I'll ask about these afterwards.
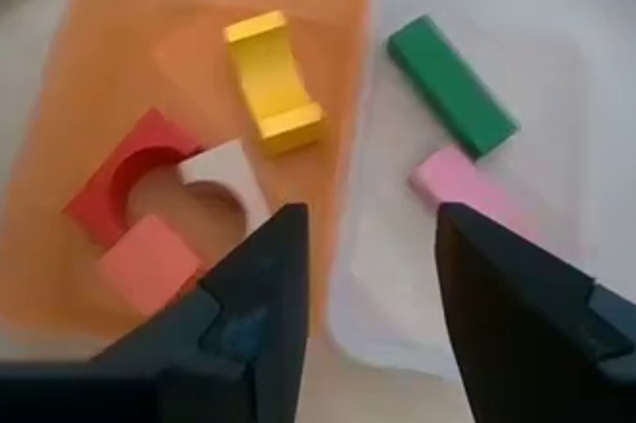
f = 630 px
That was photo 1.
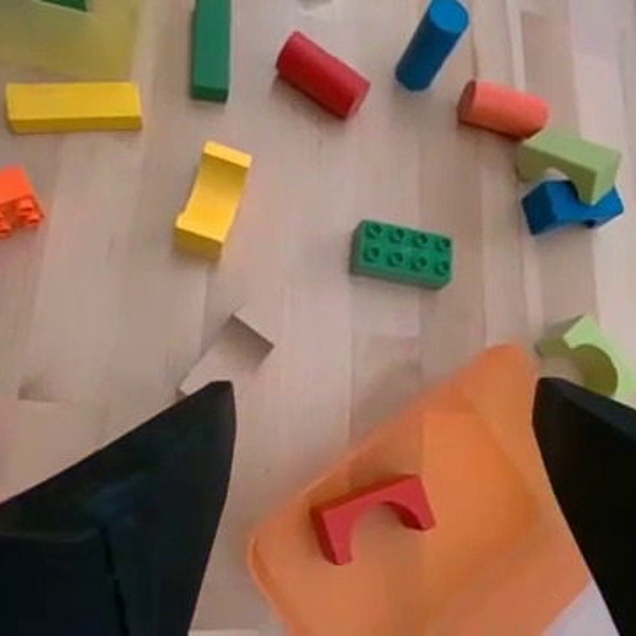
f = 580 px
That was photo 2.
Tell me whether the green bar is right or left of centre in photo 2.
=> left
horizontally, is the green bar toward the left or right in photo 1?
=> right
